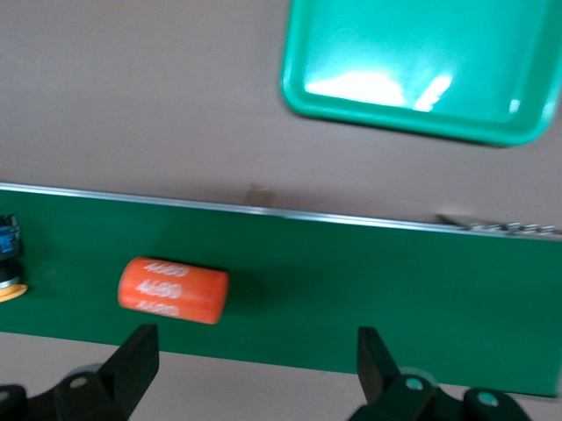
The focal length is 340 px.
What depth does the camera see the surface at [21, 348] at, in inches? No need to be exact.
Around 17 inches.
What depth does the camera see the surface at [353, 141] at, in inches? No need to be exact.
Around 14 inches.
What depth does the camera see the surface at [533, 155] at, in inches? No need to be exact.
Around 13 inches.
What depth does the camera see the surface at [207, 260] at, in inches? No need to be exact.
Around 12 inches.
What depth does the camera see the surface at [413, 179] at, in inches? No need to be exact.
Around 14 inches.
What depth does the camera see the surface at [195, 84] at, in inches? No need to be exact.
Around 14 inches.
